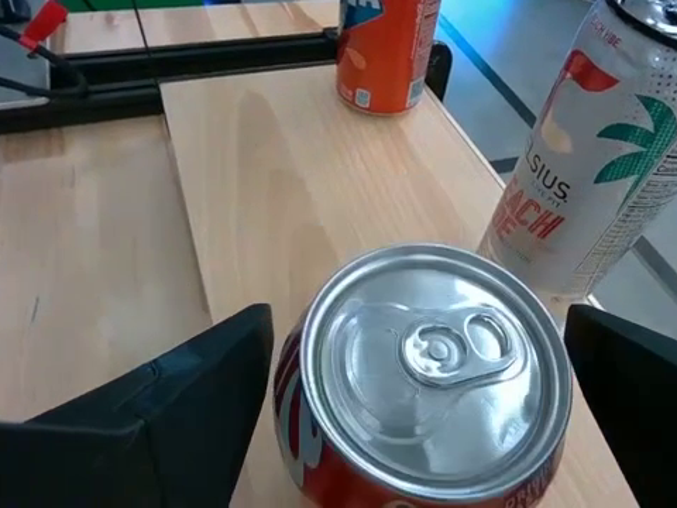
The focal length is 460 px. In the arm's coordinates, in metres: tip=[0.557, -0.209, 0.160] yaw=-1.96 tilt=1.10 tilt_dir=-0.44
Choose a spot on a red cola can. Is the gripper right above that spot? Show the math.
Red cola can: pixel (423, 374)
Spot straight below the gripper: (431, 327)
Gap right in the picture ≈ -0.004 m
Gap up in the picture ≈ -0.019 m
Picture right, in the arm's axes = (cos(yaw), sin(yaw)) = (cos(-1.96), sin(-1.96)) = (-0.379, -0.925)
Picture up, in the arm's axes = (-sin(yaw), cos(yaw)) = (0.925, -0.379)
Move = gap right × picture right + gap up × picture up = -0.004 × (-0.379, -0.925) + (-0.019) × (0.925, -0.379) = (-0.016, 0.011) m
Goal = tip + move = (0.557, -0.209) + (-0.016, 0.011) = (0.541, -0.198) m
Distance to move = √((-0.016)² + 0.011²) = 0.019 m
Lined up (within 0.02 m)? 0.019 < 0.02, so yes
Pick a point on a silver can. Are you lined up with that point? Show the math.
Silver can: pixel (667, 71)
Spot straight below the gripper: (431, 327)
Gap right in the picture ≈ 0.062 m
Gap up in the picture ≈ 0.060 m
Picture right, in the arm's axes = (cos(yaw), sin(yaw)) = (cos(-1.96), sin(-1.96)) = (-0.379, -0.925)
Picture up, in the arm's axes = (-sin(yaw), cos(yaw)) = (0.925, -0.379)
Move = gap right × picture right + gap up × picture up = 0.062 × (-0.379, -0.925) + 0.060 × (0.925, -0.379) = (0.032, -0.080) m
Goal = tip + move = (0.557, -0.209) + (0.032, -0.080) = (0.589, -0.289) m
Distance to move = √(0.032² + (-0.080)²) = 0.086 m
Lined up (within 0.02 m)? 0.086 ≥ 0.02, so no
